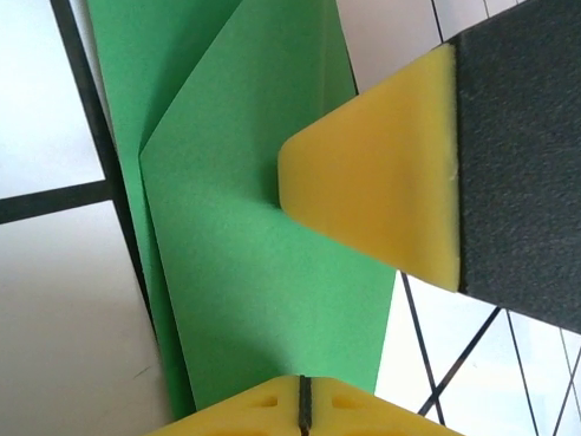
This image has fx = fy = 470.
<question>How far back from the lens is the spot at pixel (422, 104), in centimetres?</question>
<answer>It's 6.7 centimetres away.</answer>
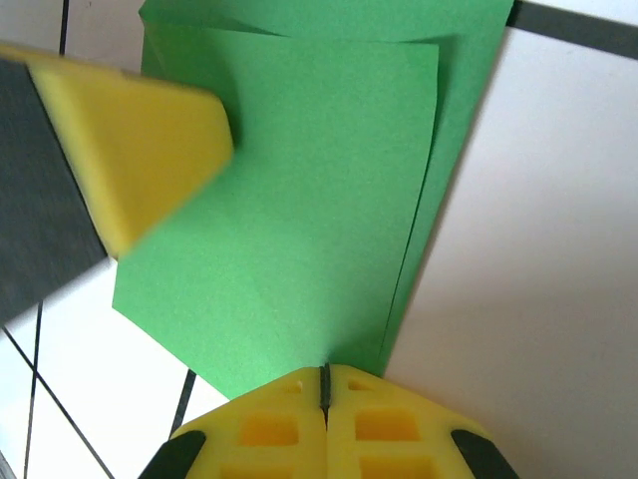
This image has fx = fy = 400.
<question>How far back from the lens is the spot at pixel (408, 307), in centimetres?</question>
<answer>It's 8.1 centimetres away.</answer>
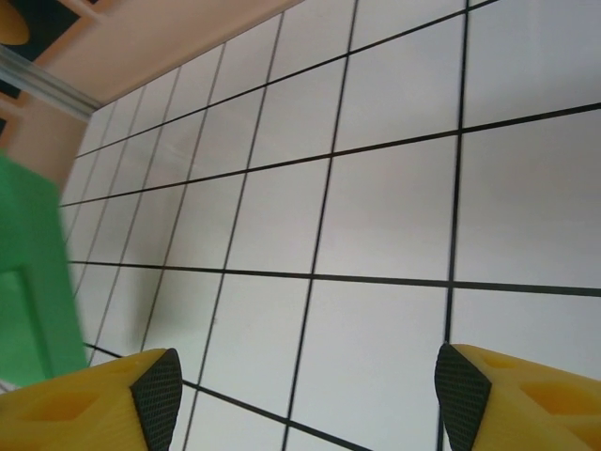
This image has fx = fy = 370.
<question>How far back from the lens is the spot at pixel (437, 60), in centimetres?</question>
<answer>It's 26.7 centimetres away.</answer>
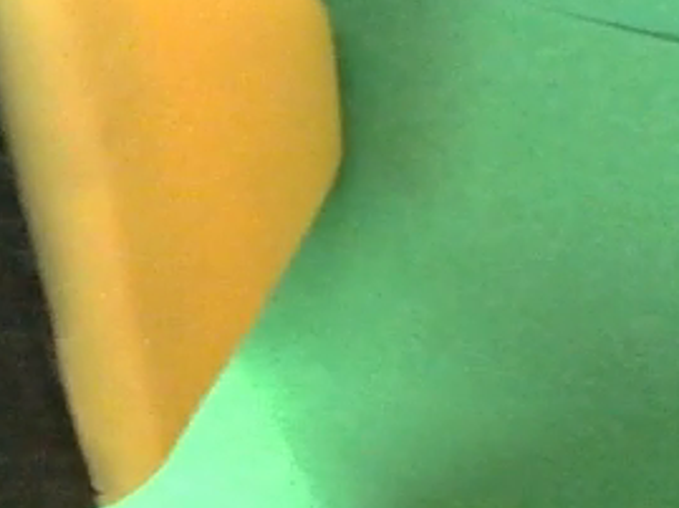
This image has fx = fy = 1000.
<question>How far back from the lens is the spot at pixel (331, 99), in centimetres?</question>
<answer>It's 8.3 centimetres away.</answer>
